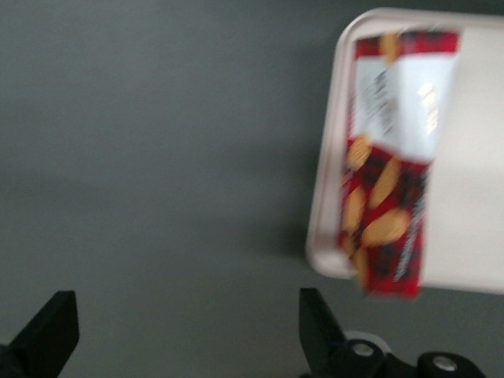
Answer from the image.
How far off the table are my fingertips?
~244 millimetres.
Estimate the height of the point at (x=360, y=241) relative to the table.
~100 millimetres.
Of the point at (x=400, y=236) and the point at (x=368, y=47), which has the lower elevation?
The point at (x=368, y=47).
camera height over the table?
~389 millimetres.
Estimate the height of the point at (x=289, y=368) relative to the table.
~0 millimetres.
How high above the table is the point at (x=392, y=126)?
~115 millimetres.
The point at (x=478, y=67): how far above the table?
~0 millimetres.
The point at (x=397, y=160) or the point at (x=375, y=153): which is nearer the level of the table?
The point at (x=375, y=153).
